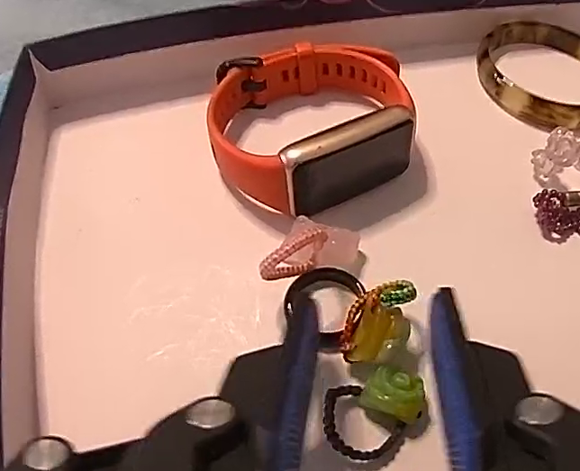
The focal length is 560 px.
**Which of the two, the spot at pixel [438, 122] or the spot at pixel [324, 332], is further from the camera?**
The spot at pixel [438, 122] sits farther back.

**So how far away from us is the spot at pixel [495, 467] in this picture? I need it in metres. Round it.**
Depth: 0.07 m.

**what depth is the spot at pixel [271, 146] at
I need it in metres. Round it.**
Looks like 0.19 m.

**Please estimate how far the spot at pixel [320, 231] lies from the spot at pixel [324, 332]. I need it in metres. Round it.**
roughly 0.03 m

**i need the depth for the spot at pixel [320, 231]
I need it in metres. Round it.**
I'd estimate 0.15 m.

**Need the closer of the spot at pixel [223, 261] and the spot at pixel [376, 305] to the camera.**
The spot at pixel [376, 305] sits closer.

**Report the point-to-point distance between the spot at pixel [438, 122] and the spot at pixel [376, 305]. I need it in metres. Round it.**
Around 0.09 m.

